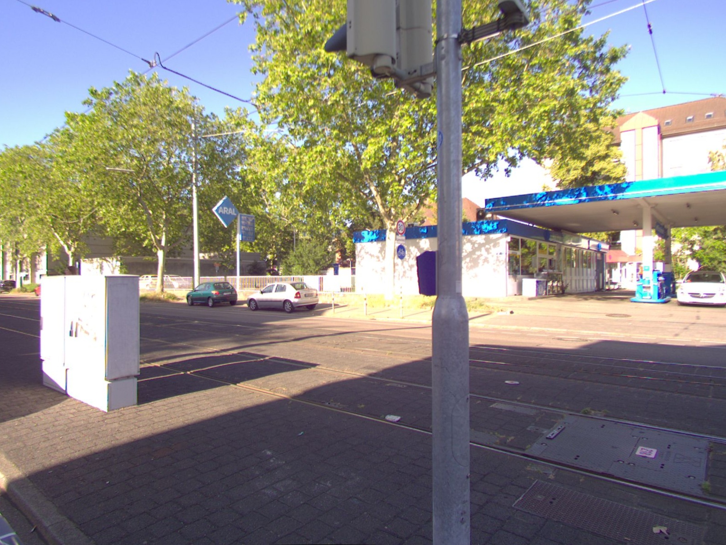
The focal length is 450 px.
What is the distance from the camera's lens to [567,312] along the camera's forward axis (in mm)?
18055

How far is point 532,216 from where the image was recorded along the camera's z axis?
25870 millimetres

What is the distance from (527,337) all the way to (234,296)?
58.8 feet

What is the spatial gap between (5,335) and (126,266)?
118 feet

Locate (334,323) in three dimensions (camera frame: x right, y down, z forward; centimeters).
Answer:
(-99, 169, 1547)

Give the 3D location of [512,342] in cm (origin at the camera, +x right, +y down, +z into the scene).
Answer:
(322, 146, 1008)

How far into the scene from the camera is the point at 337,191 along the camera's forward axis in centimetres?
2290

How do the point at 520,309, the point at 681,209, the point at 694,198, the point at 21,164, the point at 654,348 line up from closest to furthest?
the point at 654,348 → the point at 520,309 → the point at 694,198 → the point at 681,209 → the point at 21,164

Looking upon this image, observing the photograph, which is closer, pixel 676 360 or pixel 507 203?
pixel 676 360

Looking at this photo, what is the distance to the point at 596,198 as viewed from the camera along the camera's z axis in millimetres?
20755

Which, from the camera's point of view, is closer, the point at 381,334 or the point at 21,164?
the point at 381,334

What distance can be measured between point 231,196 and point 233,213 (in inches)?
159

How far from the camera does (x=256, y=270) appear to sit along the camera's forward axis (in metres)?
54.0

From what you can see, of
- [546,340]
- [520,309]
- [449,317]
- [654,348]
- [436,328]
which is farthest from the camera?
[520,309]

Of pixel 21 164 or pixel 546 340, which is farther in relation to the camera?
pixel 21 164

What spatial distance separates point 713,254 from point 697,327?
35.0 m

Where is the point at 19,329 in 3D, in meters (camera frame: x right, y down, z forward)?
(-10.01, 1.60, 12.46)

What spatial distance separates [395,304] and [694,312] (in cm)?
1104

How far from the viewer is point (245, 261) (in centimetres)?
5655

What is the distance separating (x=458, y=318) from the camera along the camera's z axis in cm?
1728

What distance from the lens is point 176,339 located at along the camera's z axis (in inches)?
396

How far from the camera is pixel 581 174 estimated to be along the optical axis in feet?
166

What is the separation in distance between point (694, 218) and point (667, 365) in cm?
2568
